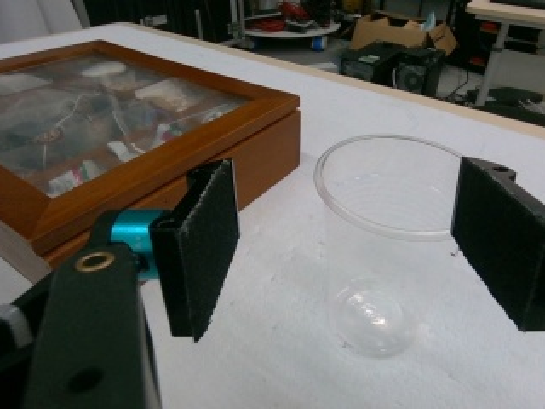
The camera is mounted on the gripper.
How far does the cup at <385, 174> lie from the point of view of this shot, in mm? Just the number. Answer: 183
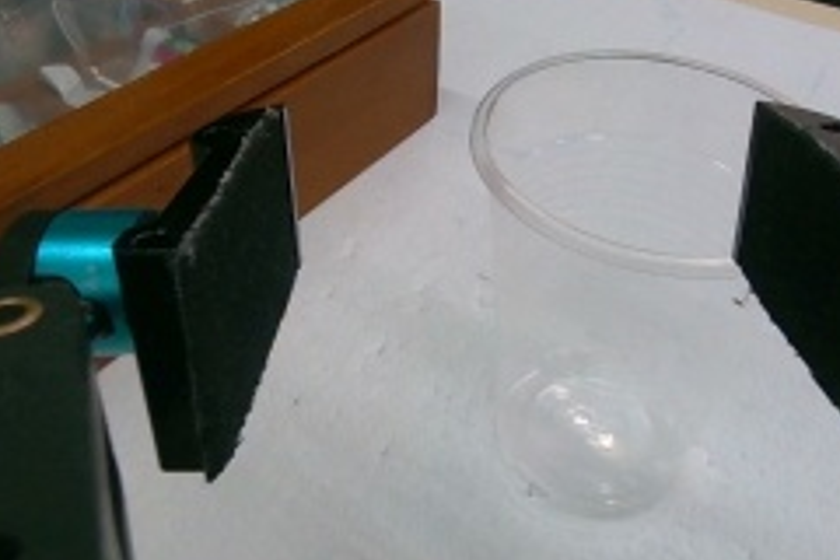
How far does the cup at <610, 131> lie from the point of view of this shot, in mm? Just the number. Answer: 179
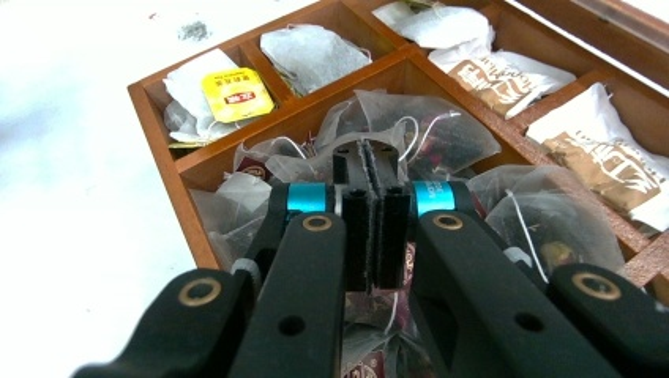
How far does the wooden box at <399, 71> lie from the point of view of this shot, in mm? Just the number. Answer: 167
